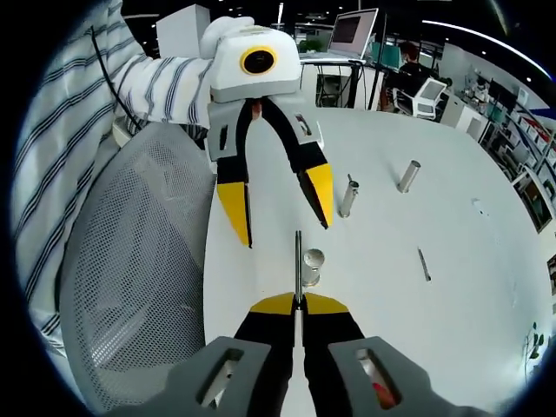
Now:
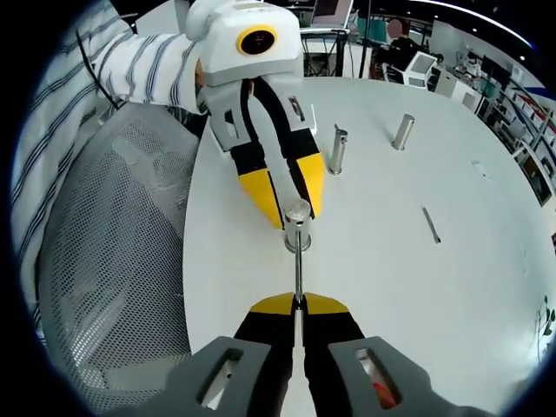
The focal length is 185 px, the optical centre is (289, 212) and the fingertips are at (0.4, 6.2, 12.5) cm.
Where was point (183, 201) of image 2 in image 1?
[201, 223]
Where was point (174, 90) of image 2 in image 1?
[192, 110]
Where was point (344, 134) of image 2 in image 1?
[356, 186]
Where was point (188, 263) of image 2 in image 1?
[210, 287]
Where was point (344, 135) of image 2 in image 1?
[356, 187]
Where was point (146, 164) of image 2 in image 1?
[165, 184]
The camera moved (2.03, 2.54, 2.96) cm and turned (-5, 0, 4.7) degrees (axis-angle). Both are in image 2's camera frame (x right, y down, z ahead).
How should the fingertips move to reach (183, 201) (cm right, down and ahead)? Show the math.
Match in image 1: (201, 223)
Lens distortion: too large to triangulate
Depth ≈ 25.8 cm
Right of the camera ≈ -16.8 cm
Down from the camera ≈ -1.8 cm
From the fingertips = (right, down, depth) - fingertips = (-16.8, -1.8, 25.8) - (0.4, 6.2, 12.5) = (-17.2, -8.0, 13.3) cm
Would the fingertips close on that exact spot? no
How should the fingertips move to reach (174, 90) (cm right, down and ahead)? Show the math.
Match in image 1: (192, 110)
Lens distortion: too large to triangulate
Depth ≈ 15.3 cm
Right of the camera ≈ -13.9 cm
Down from the camera ≈ -14.7 cm
From the fingertips = (right, down, depth) - fingertips = (-13.9, -14.7, 15.3) - (0.4, 6.2, 12.5) = (-14.3, -20.9, 2.8) cm
Would the fingertips close on that exact spot? no
